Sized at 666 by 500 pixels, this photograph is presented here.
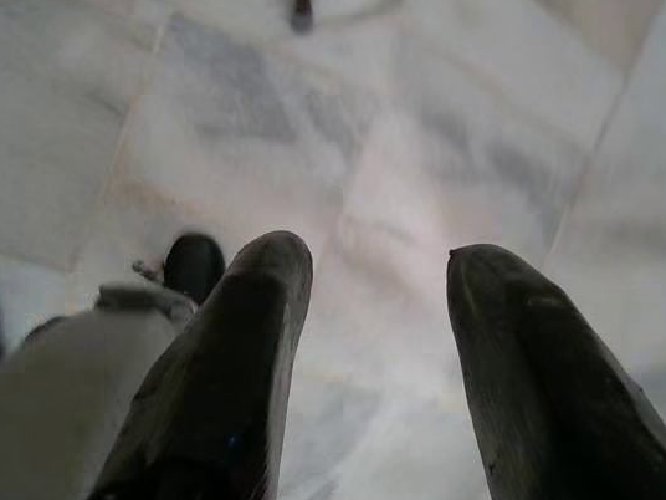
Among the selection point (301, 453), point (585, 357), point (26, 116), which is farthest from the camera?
point (301, 453)

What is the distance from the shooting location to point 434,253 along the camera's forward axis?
2.151ft

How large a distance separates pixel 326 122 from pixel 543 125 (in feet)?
0.967

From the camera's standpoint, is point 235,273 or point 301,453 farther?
point 301,453

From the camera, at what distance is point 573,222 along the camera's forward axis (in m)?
0.695

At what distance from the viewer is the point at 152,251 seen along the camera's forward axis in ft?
2.009

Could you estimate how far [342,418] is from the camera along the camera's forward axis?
672 mm

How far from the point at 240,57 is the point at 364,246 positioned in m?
0.278

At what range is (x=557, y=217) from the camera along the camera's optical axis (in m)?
0.686

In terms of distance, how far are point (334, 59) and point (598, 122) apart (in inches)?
14.90

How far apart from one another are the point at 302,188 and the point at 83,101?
0.276 m

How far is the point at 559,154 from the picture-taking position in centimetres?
67.0

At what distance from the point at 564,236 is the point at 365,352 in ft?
1.061

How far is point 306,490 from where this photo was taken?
2.254 ft

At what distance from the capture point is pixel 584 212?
2.290 ft

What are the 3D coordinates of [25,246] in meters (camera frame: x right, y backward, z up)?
(-0.365, -0.595, 0.004)

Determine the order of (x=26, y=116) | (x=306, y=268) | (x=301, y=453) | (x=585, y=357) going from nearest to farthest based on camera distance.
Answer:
(x=585, y=357), (x=306, y=268), (x=26, y=116), (x=301, y=453)

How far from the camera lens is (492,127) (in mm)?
644

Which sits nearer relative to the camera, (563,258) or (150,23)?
(150,23)

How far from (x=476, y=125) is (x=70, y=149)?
502mm

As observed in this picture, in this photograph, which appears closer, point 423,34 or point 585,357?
point 585,357

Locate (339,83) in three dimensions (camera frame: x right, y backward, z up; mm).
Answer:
(8, -613, 207)

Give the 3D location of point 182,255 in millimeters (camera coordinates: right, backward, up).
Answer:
(-182, -604, -6)
